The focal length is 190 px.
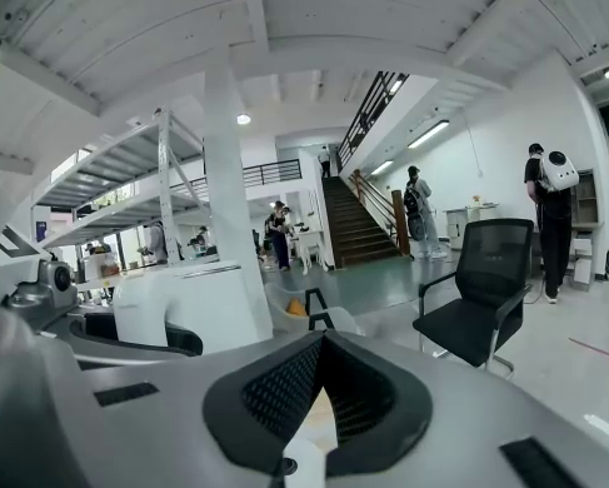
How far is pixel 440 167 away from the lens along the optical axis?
305.0 centimetres

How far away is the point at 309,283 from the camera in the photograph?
276.5 centimetres

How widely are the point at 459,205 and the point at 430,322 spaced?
3.096 meters

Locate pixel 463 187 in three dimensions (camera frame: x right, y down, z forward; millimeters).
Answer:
(2810, -1016, 2612)

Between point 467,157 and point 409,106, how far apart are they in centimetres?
141.3

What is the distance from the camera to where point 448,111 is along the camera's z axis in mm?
2339

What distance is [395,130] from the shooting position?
2.794 metres

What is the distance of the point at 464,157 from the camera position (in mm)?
2428

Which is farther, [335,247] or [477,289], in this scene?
[335,247]

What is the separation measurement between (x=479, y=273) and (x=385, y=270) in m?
1.843

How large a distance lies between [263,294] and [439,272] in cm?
218.2

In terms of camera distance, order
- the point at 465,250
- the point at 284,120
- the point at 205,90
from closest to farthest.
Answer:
1. the point at 465,250
2. the point at 205,90
3. the point at 284,120

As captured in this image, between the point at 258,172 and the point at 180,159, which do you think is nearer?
the point at 180,159

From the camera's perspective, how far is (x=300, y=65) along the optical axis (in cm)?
132.1

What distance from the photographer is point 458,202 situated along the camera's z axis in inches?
109.99

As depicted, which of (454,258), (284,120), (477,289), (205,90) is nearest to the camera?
(477,289)

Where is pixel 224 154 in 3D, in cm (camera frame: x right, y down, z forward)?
(-59.9, -65.0, 127.6)

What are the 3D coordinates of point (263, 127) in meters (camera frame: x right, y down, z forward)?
(-1.444, -3.875, 5.684)

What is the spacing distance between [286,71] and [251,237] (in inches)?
60.64

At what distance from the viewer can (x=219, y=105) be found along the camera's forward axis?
1222mm

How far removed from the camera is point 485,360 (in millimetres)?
517

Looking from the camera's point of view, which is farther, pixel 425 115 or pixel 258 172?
pixel 258 172

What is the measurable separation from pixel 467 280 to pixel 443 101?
118.24 inches
